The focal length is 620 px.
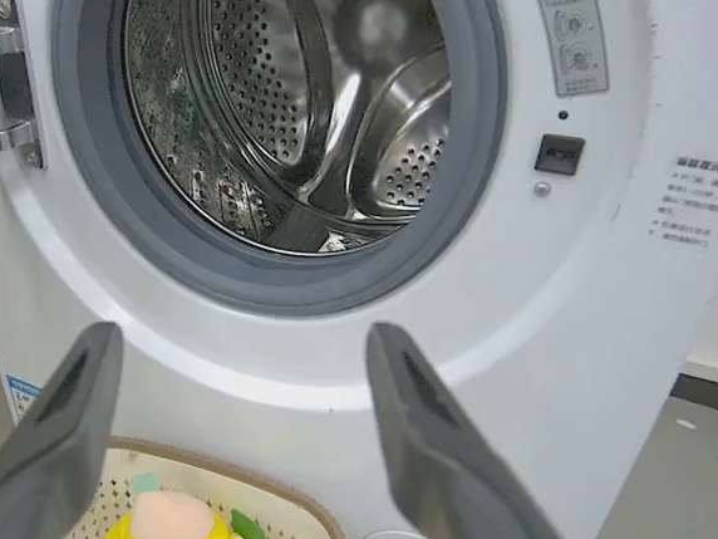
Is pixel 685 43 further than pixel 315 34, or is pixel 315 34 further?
pixel 315 34

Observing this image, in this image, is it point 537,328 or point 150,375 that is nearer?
point 537,328

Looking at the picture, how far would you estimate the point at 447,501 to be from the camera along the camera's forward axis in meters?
0.080

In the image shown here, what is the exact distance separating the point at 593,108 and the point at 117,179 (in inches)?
13.88

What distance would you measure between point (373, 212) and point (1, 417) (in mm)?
587

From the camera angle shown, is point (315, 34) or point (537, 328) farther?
point (315, 34)

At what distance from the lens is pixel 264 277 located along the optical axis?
0.508 meters

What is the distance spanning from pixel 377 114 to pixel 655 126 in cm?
47.7

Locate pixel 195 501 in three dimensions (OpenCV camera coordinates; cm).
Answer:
(-14.5, 21.0, 52.6)

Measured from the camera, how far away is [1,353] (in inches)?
24.51

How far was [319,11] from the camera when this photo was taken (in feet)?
2.499

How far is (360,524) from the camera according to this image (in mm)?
555

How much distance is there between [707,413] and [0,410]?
1.001 m

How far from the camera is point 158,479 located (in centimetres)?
57.6

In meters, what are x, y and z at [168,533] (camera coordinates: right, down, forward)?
(-0.163, 0.230, 0.502)

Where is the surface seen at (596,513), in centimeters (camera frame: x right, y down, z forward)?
(17.0, 17.8, 47.4)

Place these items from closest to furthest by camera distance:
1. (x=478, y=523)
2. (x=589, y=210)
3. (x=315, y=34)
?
(x=478, y=523) < (x=589, y=210) < (x=315, y=34)

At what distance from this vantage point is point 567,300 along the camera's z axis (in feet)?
1.340

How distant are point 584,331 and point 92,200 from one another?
15.49 inches

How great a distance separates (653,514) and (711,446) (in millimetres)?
172

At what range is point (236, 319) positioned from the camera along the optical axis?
1.692 feet

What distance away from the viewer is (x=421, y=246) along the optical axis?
43.6 cm

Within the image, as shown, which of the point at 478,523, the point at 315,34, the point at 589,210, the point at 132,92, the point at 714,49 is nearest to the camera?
the point at 478,523
